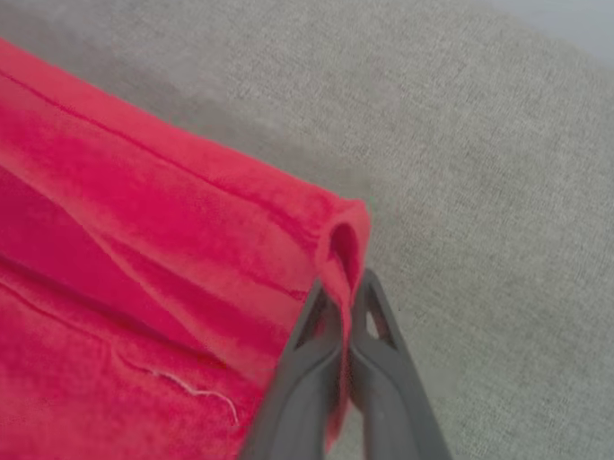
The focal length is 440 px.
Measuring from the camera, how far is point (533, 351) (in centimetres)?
18.7

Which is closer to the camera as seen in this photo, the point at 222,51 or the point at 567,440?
the point at 567,440

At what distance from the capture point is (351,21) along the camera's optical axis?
0.788ft

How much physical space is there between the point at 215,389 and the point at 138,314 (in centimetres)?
4.5

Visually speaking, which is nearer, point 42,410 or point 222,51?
point 42,410

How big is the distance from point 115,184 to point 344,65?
12.7cm

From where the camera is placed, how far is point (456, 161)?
21.2cm

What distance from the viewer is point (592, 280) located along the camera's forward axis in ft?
0.64

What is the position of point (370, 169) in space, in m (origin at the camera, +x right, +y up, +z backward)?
(0.030, 0.029, -0.209)

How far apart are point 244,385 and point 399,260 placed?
8.2 centimetres

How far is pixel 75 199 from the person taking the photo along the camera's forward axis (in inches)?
7.66

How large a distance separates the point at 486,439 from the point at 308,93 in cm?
17.6

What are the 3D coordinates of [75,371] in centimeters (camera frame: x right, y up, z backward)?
(-9.1, -5.6, -18.2)

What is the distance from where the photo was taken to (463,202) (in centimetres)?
20.5

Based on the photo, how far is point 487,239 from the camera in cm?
20.0

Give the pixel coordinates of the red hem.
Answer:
(341, 238)

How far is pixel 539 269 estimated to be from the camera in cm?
19.7
